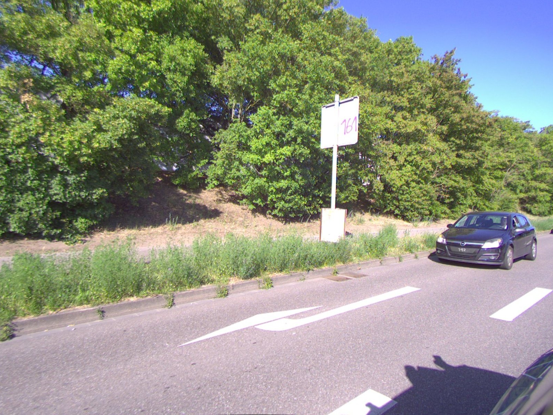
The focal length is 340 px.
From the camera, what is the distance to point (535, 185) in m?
43.6

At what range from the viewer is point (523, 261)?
1022cm

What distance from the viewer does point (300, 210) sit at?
16426 mm

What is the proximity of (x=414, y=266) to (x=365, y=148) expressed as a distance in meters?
8.70

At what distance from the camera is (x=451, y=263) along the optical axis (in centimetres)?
969

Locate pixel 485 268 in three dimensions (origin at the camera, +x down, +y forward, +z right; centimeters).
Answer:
(146, 882, 519)

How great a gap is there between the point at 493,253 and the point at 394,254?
2.32 meters

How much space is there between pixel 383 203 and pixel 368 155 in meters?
3.31

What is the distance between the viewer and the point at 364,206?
2095 cm

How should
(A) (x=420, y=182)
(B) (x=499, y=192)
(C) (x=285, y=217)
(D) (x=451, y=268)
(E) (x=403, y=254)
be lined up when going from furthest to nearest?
(B) (x=499, y=192)
(A) (x=420, y=182)
(C) (x=285, y=217)
(E) (x=403, y=254)
(D) (x=451, y=268)

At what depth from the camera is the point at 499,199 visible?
33870 mm

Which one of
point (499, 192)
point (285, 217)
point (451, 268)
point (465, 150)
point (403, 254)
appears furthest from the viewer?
point (499, 192)

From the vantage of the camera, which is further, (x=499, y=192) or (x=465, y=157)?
(x=499, y=192)

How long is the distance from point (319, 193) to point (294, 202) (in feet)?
6.86

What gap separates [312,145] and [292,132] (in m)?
1.35

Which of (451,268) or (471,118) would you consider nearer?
(451,268)

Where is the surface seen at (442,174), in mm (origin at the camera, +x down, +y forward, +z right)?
(-2303, 25451, 12037)

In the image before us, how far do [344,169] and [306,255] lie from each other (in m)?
9.22

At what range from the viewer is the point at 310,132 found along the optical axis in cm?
1223

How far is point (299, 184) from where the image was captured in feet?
45.2

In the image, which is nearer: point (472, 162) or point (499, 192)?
point (472, 162)

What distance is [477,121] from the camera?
74.6ft

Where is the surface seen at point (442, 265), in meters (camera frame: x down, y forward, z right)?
(1.45, 9.14, 4.32)
